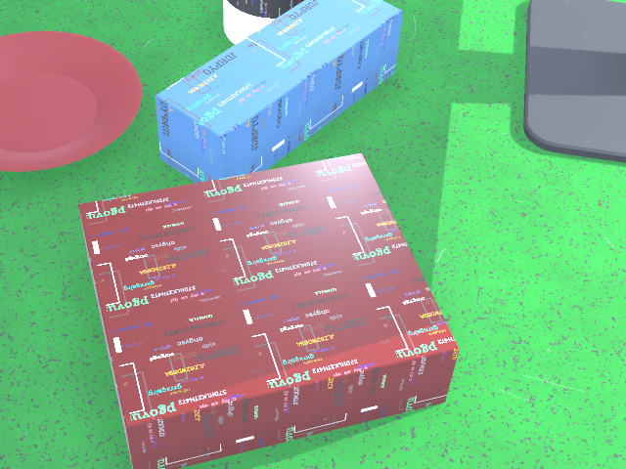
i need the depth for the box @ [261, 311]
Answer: Relative to the camera, the box @ [261, 311] sits at a depth of 60.6 cm.
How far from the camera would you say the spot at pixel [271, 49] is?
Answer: Seen from the camera, the spot at pixel [271, 49] lies at a depth of 77.3 cm.
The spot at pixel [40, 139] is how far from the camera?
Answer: In camera coordinates, the spot at pixel [40, 139] has a depth of 78.2 cm.
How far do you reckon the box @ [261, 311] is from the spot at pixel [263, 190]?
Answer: Measured point to point, the box @ [261, 311] and the spot at pixel [263, 190] are 10.5 cm apart.
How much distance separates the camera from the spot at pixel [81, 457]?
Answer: Along the camera's viewing axis, the spot at pixel [81, 457] is 60.0 cm out.
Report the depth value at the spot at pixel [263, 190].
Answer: In camera coordinates, the spot at pixel [263, 190] has a depth of 67.6 cm.
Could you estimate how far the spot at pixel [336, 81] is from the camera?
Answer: Relative to the camera, the spot at pixel [336, 81] sits at a depth of 79.1 cm.
